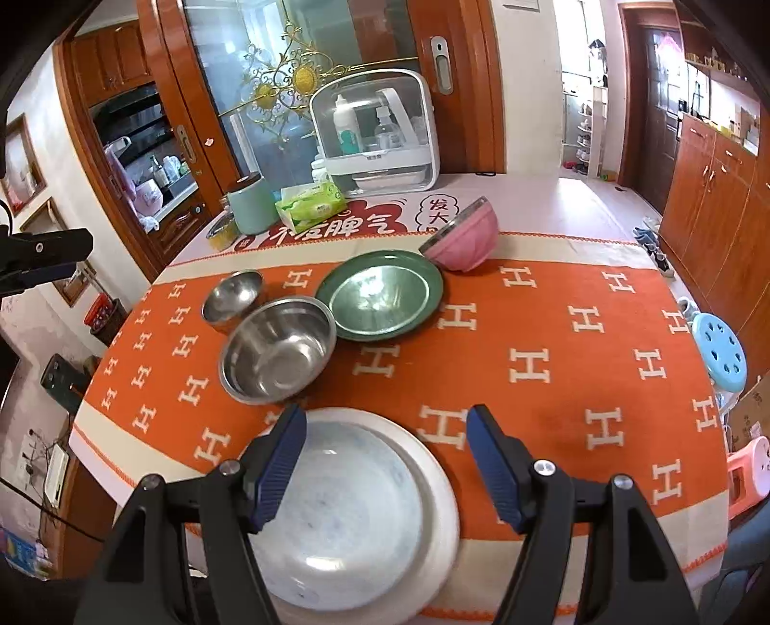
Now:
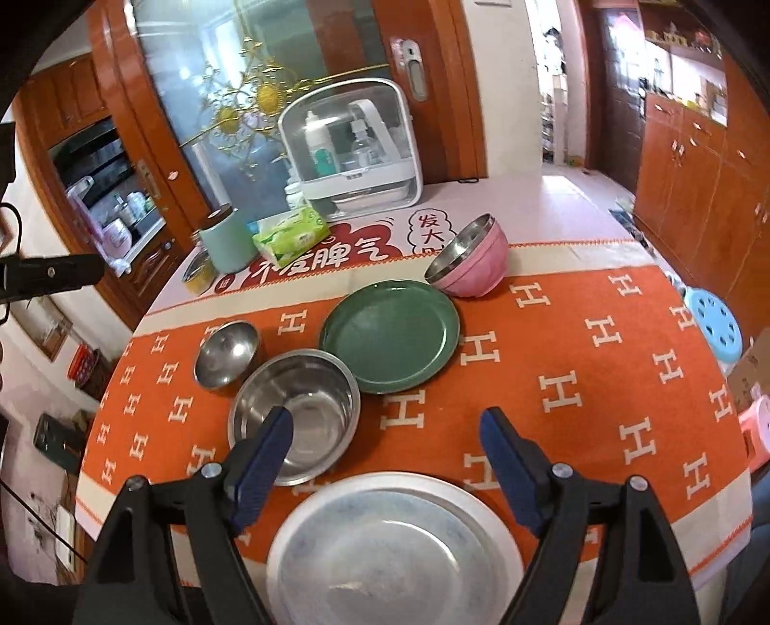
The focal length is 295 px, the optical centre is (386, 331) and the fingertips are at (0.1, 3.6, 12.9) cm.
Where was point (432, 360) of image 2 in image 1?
[409, 319]
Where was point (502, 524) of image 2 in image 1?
[444, 477]
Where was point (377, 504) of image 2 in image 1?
[335, 435]
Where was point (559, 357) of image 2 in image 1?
[535, 335]
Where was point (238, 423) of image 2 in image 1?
[230, 352]
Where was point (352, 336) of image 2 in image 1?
[344, 293]
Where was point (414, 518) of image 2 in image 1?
[365, 455]
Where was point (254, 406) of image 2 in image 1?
[249, 340]
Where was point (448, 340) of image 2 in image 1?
[429, 304]
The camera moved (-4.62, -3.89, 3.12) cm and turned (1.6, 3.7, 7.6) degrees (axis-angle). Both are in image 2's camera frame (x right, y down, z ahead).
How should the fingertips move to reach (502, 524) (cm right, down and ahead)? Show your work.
Same point in image 1: (444, 477)
Lens distortion: too large to triangulate
Depth: about 19.5 cm
Right of the camera: about 9.8 cm
Down from the camera: about 16.3 cm
From the fingertips = (right, down, depth) - fingertips = (9.8, 16.3, 19.5) - (0.1, 3.6, 12.9) = (9.7, 12.7, 6.6) cm
Between the fingers? no
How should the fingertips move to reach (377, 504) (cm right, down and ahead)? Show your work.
Same point in image 1: (335, 435)
Lens distortion: too large to triangulate
Depth: about 23.3 cm
Right of the camera: about -0.8 cm
Down from the camera: about 15.6 cm
From the fingertips = (right, down, depth) - fingertips = (-0.8, 15.6, 23.3) - (0.1, 3.6, 12.9) = (-0.9, 12.0, 10.4) cm
Between the fingers? no
